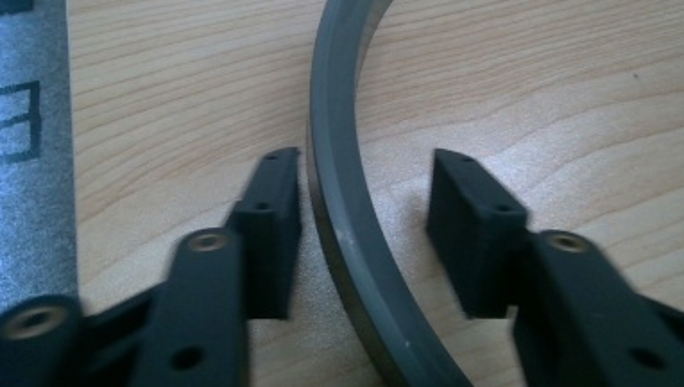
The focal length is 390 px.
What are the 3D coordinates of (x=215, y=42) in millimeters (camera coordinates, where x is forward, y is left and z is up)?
(134, 44, 52)

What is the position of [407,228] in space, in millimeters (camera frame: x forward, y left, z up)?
(111, -19, -10)

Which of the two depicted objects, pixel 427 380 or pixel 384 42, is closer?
pixel 427 380

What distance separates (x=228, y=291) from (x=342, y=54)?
6.7 cm

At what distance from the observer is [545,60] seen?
0.135 m

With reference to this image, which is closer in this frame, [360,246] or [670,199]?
[360,246]

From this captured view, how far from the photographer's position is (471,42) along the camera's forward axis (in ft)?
0.448

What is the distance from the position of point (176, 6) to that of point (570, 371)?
156 millimetres

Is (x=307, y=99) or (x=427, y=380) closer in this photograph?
(x=427, y=380)

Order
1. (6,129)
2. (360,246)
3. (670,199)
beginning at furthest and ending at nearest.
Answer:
(6,129)
(670,199)
(360,246)

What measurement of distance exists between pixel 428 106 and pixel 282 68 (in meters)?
0.050

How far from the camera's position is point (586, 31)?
14.0 centimetres

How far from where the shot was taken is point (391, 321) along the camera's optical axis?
0.071m

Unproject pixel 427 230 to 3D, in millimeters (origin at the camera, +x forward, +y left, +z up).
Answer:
(110, -24, -10)

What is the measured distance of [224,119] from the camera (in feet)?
0.403

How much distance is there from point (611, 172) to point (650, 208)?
0.015 m

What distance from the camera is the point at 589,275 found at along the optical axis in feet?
0.209

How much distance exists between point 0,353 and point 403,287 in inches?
2.45

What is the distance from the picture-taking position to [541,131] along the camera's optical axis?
0.124 metres

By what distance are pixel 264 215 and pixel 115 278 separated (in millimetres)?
58

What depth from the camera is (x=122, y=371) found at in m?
0.060

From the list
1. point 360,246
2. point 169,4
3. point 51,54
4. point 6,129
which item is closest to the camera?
point 360,246

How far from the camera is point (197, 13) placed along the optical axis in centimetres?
13.9
